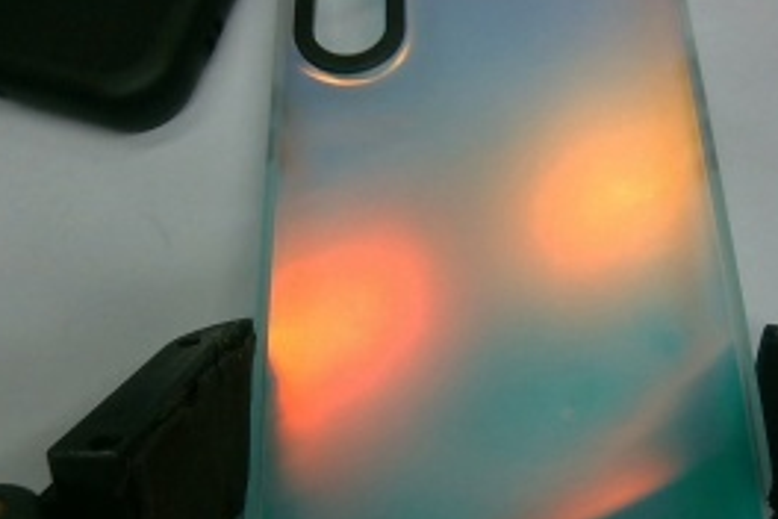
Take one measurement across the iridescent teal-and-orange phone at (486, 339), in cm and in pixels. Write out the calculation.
Real size ≈ 7.0 cm
Edges: (269, 339), (747, 339)
Size in pixels = 747 - 269 = 478 px
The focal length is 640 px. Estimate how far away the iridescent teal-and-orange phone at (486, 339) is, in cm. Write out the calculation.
Distance from the camera = focal length * real size / size in pixels = 640 * 7.0 / 478 = 9.4 cm
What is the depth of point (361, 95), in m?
0.102
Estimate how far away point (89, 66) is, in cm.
10.9
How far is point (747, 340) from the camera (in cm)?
9.3
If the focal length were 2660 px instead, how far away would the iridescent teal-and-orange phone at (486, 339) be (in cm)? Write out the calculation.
Distance from the camera = focal length * real size / size in pixels = 2660 * 7.0 / 478 = 39.0 cm
